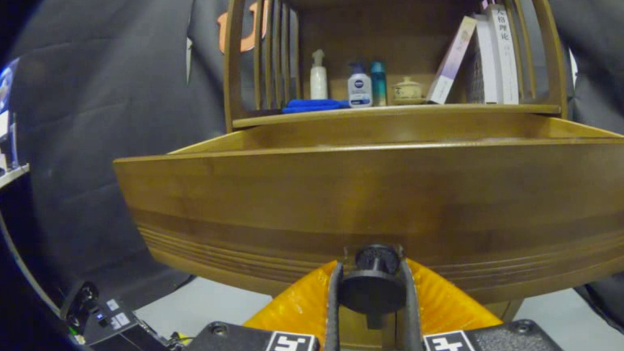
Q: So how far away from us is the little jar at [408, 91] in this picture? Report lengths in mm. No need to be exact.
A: 546
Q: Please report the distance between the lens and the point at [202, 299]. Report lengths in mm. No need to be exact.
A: 894
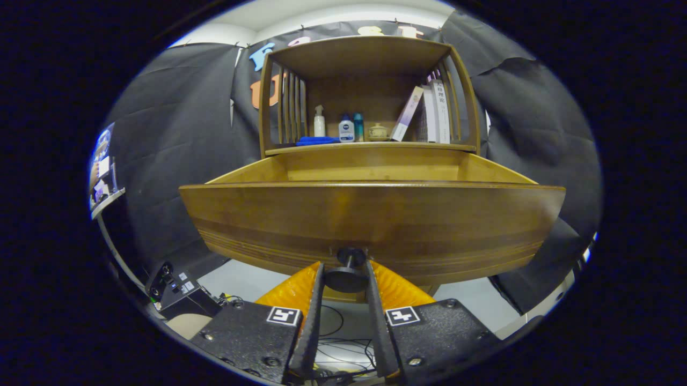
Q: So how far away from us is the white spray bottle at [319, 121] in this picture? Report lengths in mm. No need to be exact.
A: 629
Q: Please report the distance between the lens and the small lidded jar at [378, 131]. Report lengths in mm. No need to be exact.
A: 584
